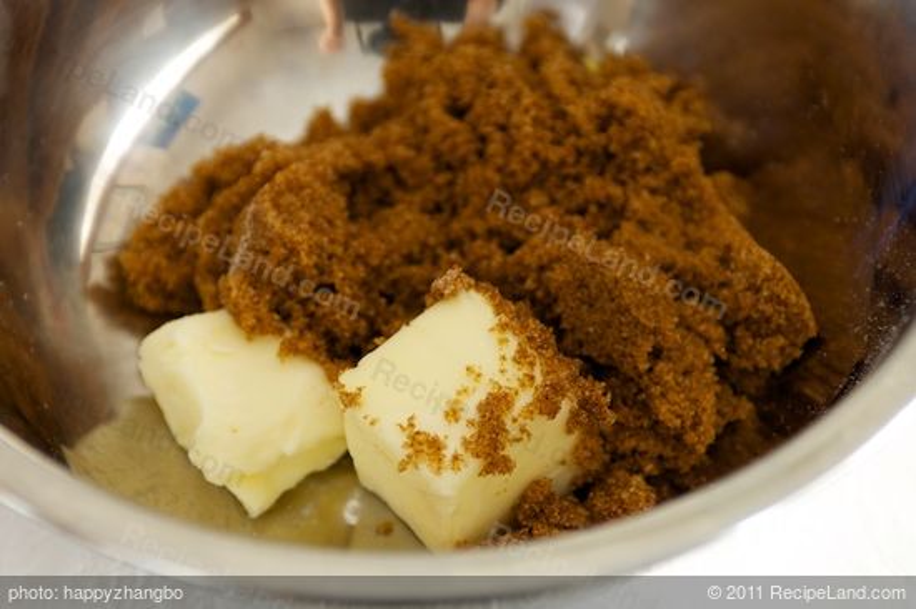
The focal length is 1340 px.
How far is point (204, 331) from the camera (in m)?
0.264
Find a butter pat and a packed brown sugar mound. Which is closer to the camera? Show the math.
Butter pat: pixel (463, 415), depth ≈ 23.8 cm
Packed brown sugar mound: pixel (515, 227), depth ≈ 27.4 cm
Comparison: 23.8 < 27.4
Answer: butter pat
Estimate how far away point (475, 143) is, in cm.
28.2
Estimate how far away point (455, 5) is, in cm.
31.8
